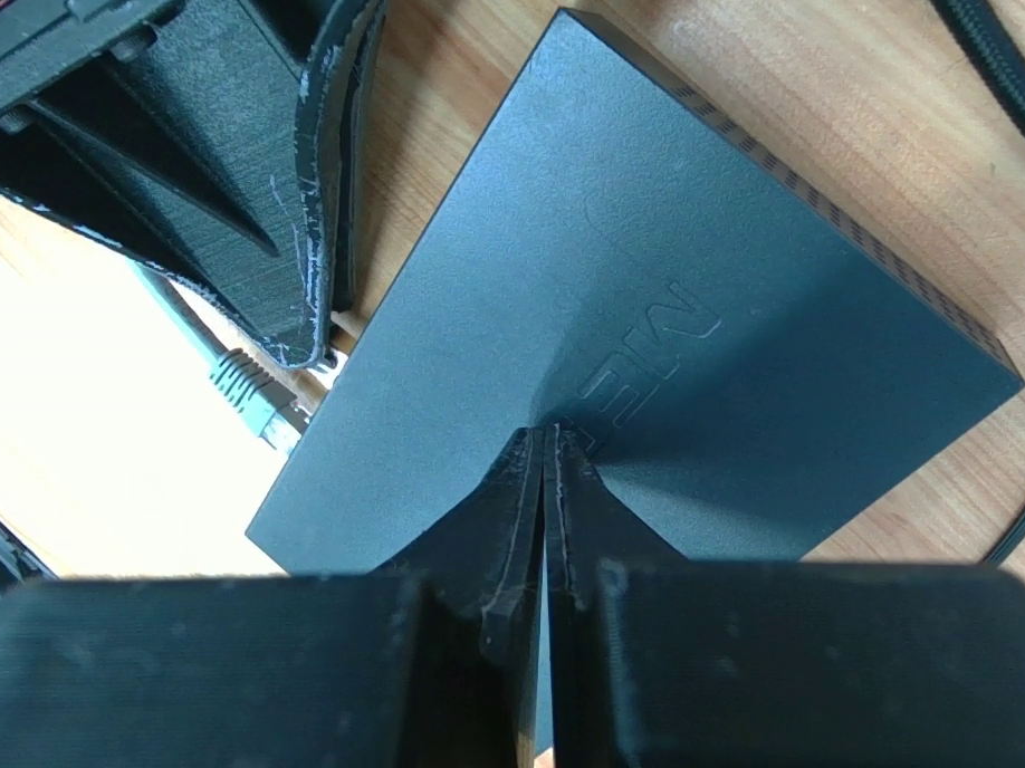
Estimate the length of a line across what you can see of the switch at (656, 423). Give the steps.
Physical span ~ 10.0 cm
Edge pixels: (402, 269), (836, 532)
Span in the image = sqrt((836 - 402)**2 + (532 - 269)**2) = 507 px
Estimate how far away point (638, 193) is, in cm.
12.6
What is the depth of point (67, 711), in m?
0.030
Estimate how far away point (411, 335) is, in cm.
15.3
